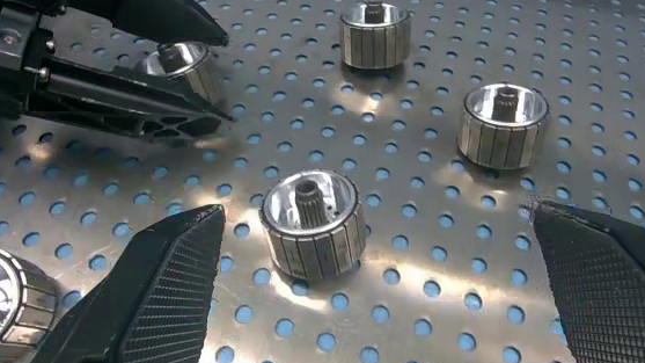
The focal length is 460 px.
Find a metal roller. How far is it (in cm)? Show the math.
Position in the image: (310, 212)
Endpoints: (299, 172), (330, 276)
Apparent size = √((330 − 299)² + (276 − 172)²) = 109 px
Real size ≈ 4.1 cm
Distance = focal length × real size / apparent size = 460 × 4.1 / 109 = 17.3 cm
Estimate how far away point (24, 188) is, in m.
0.20
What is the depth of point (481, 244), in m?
0.19
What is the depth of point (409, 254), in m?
0.18
